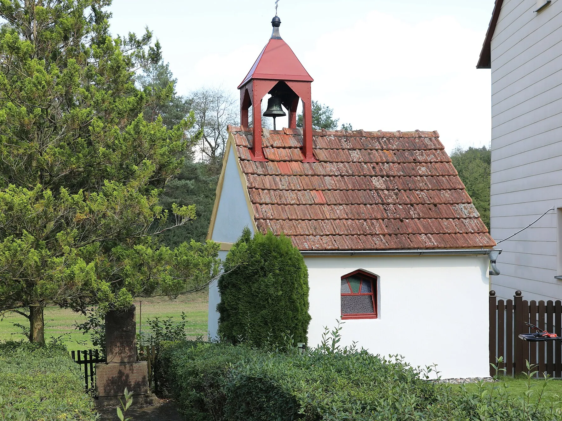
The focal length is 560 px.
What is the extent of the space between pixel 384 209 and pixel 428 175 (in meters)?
1.68

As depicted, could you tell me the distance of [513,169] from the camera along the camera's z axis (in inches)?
576

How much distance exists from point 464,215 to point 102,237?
747 cm

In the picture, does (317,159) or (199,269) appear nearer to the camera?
(199,269)

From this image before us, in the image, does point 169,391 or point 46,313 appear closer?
point 169,391

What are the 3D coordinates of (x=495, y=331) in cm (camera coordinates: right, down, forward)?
(444, 250, 1167)

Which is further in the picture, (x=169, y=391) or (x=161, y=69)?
(x=161, y=69)

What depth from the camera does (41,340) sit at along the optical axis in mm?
9704

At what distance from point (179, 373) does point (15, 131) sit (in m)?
4.52

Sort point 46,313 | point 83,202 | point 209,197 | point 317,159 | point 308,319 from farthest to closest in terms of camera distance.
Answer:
point 209,197 > point 46,313 > point 317,159 > point 308,319 > point 83,202

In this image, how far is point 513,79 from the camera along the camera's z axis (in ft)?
48.4

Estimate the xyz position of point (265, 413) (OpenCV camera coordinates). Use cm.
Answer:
(-16, 204, 562)

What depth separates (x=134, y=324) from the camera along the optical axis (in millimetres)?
11091

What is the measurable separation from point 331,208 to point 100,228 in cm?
482

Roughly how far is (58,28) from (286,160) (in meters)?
5.27

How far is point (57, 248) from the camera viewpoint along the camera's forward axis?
8.66m

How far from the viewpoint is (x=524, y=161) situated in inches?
552

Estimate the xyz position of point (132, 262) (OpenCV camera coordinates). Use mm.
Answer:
(-2303, 806, 8590)

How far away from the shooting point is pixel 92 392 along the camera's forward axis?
10756 mm

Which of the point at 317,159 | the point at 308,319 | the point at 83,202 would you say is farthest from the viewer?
the point at 317,159

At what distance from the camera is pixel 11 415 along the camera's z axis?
4.07m

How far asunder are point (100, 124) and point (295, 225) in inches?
166

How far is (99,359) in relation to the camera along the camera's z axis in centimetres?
1135
